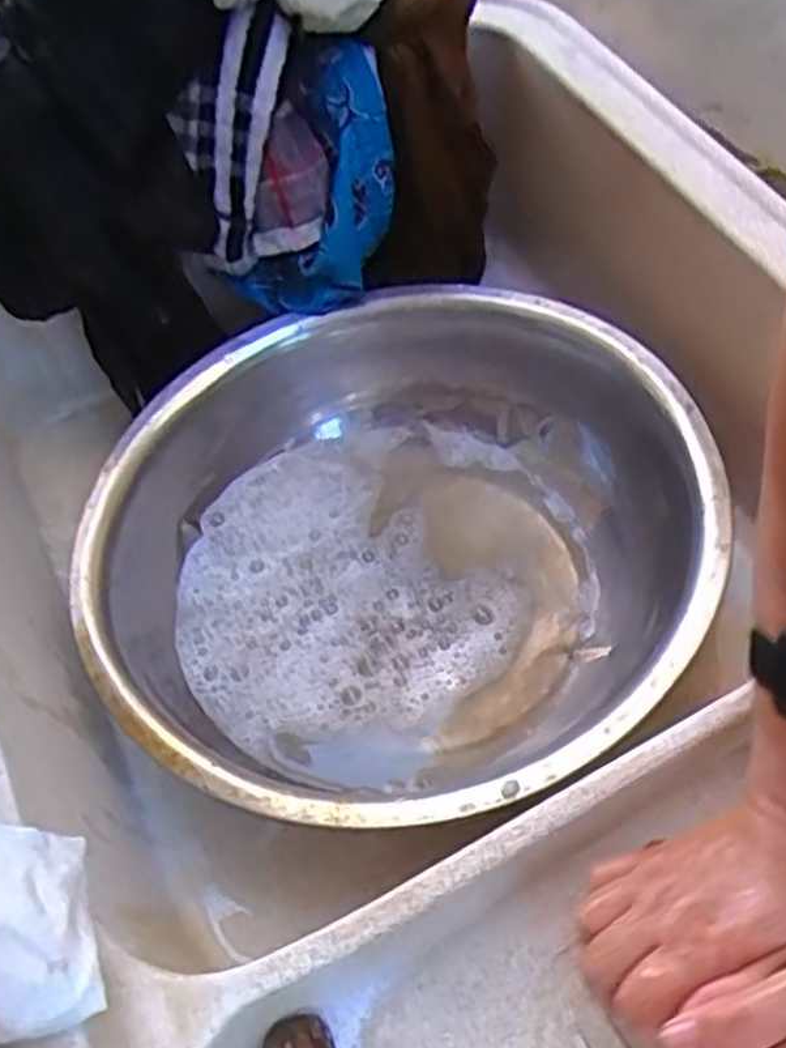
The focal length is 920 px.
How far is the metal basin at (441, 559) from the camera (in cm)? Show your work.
Edge pixels: (70, 559), (731, 559)
Physical span ~ 44.4 cm
Apparent span = 731 - 70 = 661 px
Distance = focal length * physical span / apparent span = 920 * 44.4 / 661 = 61.8 cm
